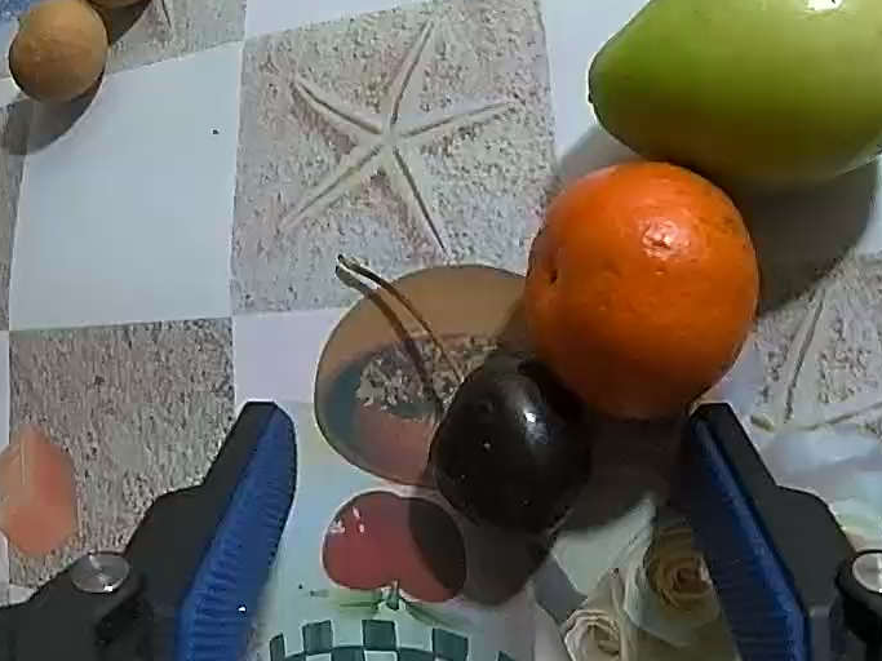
Edge to edge, the dark cherry spans 24 mm.
